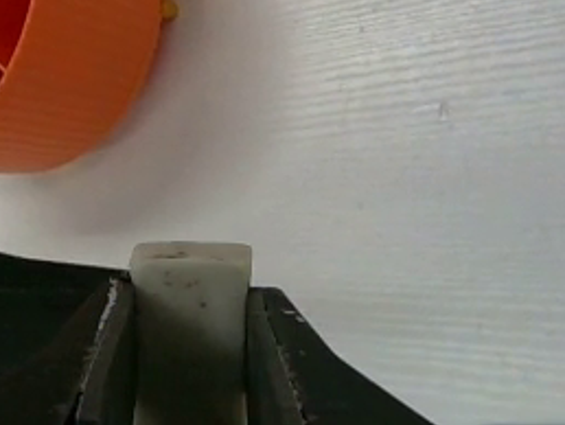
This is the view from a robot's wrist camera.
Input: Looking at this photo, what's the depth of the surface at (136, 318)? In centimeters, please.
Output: Approx. 14.0 centimeters
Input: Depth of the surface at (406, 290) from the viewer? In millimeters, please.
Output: Approx. 325 millimeters
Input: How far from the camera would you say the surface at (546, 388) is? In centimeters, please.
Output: Approx. 29.9 centimeters
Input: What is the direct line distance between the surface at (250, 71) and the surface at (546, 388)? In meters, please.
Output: Approx. 0.167 meters
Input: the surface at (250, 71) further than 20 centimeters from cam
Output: Yes
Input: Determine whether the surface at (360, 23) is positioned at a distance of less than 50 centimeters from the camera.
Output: Yes
